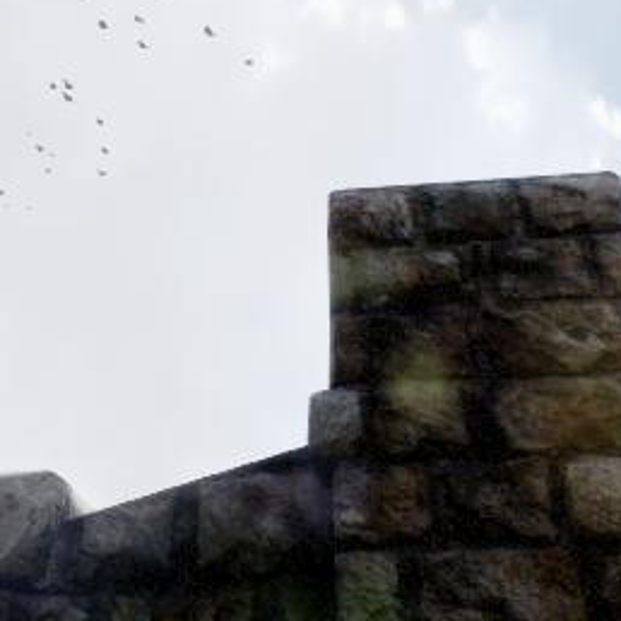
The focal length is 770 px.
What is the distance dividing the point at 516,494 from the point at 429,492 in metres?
0.31

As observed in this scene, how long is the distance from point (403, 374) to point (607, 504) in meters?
0.89

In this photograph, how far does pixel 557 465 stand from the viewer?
274 centimetres

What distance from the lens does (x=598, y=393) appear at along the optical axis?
2872mm

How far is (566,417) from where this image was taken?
9.30 feet

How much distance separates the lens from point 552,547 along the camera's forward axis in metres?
2.58

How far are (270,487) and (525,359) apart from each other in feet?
3.78

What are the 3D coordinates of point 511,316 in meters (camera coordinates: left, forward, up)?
(-0.82, 3.10, -0.03)

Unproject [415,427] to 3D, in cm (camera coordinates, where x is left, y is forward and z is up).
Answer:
(-40, 289, -45)

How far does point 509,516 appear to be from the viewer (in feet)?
8.73

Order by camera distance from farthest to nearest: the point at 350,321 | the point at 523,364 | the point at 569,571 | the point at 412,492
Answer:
the point at 350,321
the point at 523,364
the point at 412,492
the point at 569,571

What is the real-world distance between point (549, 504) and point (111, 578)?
1728 mm

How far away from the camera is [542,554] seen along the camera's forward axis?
2.57 m

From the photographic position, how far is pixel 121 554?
10.1ft

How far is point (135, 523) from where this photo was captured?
10.3ft

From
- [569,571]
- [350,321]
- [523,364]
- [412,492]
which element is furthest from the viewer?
[350,321]

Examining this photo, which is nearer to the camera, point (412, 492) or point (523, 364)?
point (412, 492)

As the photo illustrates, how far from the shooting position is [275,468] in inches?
125

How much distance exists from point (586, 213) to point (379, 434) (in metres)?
1.36

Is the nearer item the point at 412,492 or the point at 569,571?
the point at 569,571

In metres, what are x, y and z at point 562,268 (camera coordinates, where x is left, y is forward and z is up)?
(-1.05, 3.20, 0.17)

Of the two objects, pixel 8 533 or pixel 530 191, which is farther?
pixel 530 191

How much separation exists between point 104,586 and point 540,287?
214 cm
